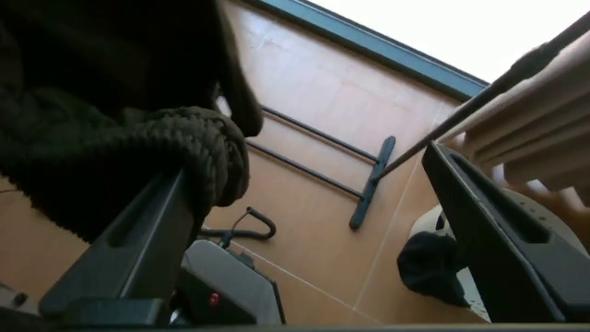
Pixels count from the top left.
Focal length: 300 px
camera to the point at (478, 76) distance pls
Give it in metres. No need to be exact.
1.36 metres.
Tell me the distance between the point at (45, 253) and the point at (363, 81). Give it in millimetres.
1499 millimetres.
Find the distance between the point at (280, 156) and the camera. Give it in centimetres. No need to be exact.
125 centimetres.
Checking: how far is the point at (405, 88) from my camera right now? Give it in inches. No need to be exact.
54 inches.
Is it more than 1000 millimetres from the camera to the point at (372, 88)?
Yes.
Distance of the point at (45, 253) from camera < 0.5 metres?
No.
